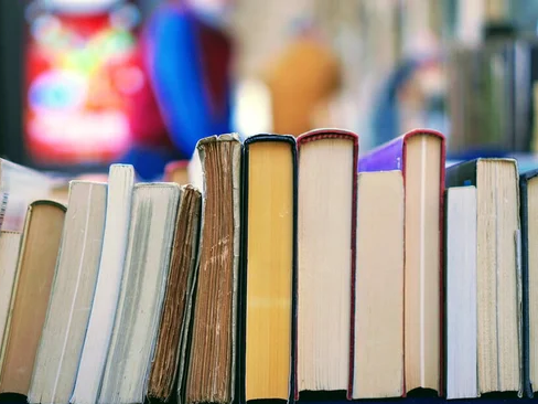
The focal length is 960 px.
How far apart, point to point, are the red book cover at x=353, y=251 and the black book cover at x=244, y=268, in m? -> 0.090 m
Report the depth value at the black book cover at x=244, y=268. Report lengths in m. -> 0.744 m
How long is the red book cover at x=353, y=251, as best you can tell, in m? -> 0.210 m
